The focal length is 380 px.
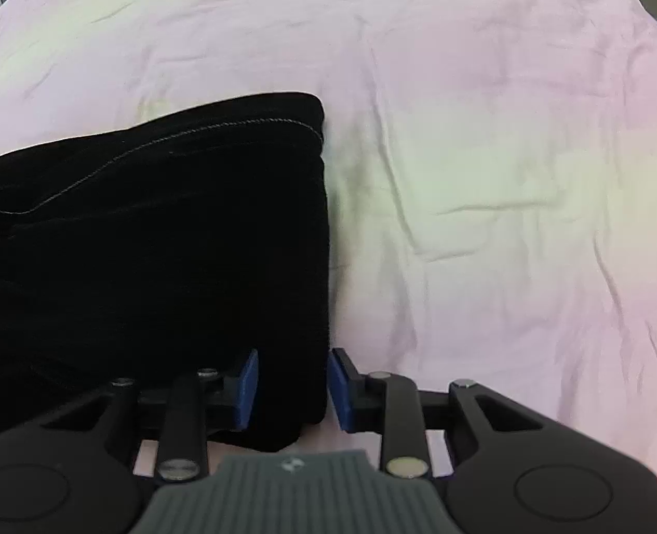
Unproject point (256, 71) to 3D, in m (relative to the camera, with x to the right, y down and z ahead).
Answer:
(-0.059, -0.168, 0.297)

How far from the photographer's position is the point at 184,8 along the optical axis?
376 mm

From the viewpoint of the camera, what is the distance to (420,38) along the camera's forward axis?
0.283 meters

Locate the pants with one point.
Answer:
[142, 253]

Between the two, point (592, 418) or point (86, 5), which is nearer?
point (592, 418)

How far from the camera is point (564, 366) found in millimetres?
176

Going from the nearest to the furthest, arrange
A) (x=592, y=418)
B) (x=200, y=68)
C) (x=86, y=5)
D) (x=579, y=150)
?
(x=592, y=418)
(x=579, y=150)
(x=200, y=68)
(x=86, y=5)

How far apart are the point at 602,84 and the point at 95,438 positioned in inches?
15.04

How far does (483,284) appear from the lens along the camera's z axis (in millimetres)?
198

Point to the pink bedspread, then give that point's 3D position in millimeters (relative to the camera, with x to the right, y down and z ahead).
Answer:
(506, 174), at (113, -57, 220)

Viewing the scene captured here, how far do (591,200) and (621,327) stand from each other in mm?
82

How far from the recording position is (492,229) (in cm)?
20.8

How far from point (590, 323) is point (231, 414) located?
0.641 feet

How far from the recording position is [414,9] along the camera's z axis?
0.303 metres

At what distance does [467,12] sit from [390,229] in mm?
251

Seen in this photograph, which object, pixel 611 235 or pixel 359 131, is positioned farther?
pixel 359 131

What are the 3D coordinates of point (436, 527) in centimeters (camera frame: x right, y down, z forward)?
(1.6, 3.6, 4.3)

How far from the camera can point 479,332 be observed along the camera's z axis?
7.50 inches

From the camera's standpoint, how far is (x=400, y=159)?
9.23 inches
